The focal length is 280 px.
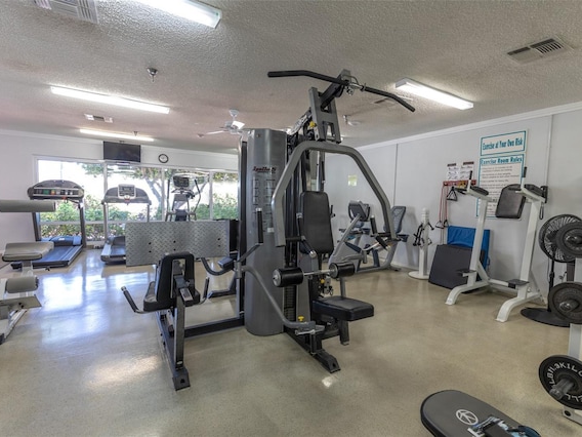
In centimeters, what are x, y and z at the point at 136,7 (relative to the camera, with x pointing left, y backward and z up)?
(104, -197, 143)

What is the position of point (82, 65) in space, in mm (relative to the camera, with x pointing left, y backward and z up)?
(2065, -2909, 1524)

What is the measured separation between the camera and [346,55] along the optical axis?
2494 millimetres

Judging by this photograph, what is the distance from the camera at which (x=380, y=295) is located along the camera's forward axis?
4045mm

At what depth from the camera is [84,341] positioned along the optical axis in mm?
2752

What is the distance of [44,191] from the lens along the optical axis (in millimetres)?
5917

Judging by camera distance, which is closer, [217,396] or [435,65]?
[217,396]

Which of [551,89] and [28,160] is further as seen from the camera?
[28,160]

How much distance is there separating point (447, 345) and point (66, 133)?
26.7 ft

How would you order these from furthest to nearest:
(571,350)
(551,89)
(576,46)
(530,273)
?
1. (530,273)
2. (551,89)
3. (576,46)
4. (571,350)

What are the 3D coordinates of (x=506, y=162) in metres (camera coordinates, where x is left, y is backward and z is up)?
(-3.26, -4.09, 0.84)

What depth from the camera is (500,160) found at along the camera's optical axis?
4.16 meters

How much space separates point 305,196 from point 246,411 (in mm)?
1530

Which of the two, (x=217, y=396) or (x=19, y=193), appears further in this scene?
(x=19, y=193)

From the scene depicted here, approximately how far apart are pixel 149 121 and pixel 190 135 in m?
1.19

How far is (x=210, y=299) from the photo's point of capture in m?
4.01

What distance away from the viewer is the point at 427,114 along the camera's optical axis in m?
4.10

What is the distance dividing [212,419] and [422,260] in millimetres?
4336

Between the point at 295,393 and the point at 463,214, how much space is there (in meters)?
4.20

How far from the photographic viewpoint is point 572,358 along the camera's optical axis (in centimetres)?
163

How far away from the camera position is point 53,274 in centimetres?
493

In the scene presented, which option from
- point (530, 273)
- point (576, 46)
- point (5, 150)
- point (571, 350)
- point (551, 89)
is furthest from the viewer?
point (5, 150)

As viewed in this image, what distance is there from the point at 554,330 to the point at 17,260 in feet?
19.1
